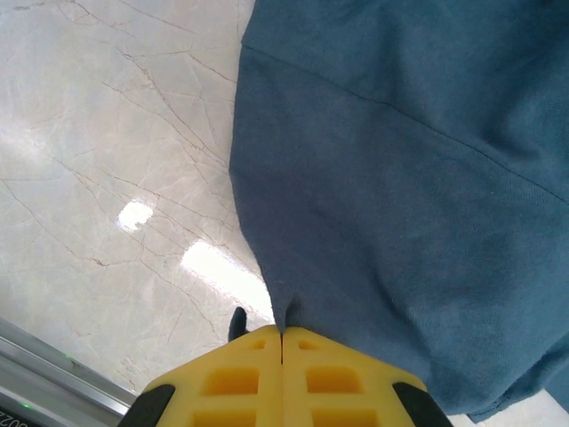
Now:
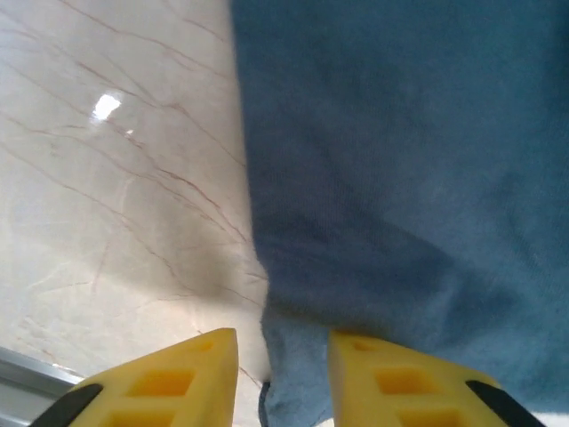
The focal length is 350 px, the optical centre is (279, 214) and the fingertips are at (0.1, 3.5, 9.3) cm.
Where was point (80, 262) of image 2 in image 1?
[164, 322]
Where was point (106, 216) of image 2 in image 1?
[183, 296]
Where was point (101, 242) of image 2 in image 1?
[178, 311]
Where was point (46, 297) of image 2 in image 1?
[141, 343]
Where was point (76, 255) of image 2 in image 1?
[163, 318]
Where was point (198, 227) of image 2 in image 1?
[229, 302]
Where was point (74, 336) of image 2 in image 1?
[150, 371]
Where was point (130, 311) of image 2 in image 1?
[185, 354]
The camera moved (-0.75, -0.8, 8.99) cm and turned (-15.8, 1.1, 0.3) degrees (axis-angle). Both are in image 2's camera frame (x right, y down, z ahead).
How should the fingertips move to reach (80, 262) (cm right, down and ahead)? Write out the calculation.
Match in image 1: (164, 322)
Lens distortion: small
Without the rotation = (164, 322) rotated by (15.8, -1.1, -0.3) degrees = (162, 223)
Disparity in x = 162 − 80 = 82 px
Pixels from centre = 162 − 279 = -117 px
Depth = (focal length × move right − pixels from centre × move ahead) / disparity = (350 × (-0.75) − (-117) × 8.99) / 82 = (-262.5 − (-1051.83)) / 82 = 789.33 / 82 = 9.6 cm
Right of the camera = (x − centre x) × depth / focal length = (80 − 279) × 9.6 / 350 = -5.5 cm
Down from the camera = (y − centre y) × depth / focal length = (262 − 214) × 9.6 / 350 = 1.3 cm
From the fingertips = (right, down, depth) − fingertips = (-5.5, 1.3, 9.6) − (0.1, 3.5, 9.3) = (-5.6, -2.2, 0.3) cm
Between the fingers? no
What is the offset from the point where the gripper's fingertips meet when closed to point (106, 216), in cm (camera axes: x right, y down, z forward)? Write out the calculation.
Match in image 1: (183, 296)
Lens distortion: small
Without the rotation = (183, 296) rotated by (15.8, -1.1, -0.3) degrees = (178, 199)
Disparity in x = 178 − 106 = 72 px
Pixels from centre = 178 − 279 = -101 px
Depth = (focal length × move right − pixels from centre × move ahead) / disparity = (350 × (-0.75) − (-101) × 8.99) / 72 = (-262.5 − (-907.99)) / 72 = 645.49 / 72 = 9.0 cm
Right of the camera = (x − centre x) × depth / focal length = (106 − 279) × 9.0 / 350 = -4.4 cm
Down from the camera = (y − centre y) × depth / focal length = (216 − 214) × 9.0 / 350 = 0.1 cm
From the fingertips = (right, down, depth) − fingertips = (-4.4, 0.1, 9.0) − (0.1, 3.5, 9.3) = (-4.5, -3.4, -0.3) cm
Between the fingers? no
